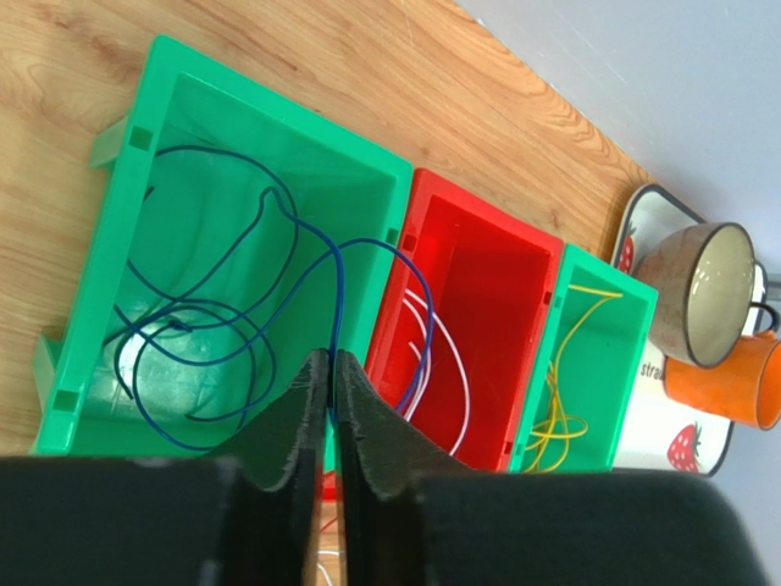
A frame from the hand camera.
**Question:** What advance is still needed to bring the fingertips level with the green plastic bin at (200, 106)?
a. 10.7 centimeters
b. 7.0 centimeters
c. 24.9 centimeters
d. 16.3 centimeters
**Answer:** a

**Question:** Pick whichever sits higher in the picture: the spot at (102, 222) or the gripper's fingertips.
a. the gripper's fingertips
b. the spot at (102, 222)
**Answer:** b

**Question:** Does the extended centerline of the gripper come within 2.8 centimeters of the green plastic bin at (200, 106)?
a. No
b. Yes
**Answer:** a

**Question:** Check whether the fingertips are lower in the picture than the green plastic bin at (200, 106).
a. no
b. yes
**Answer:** b

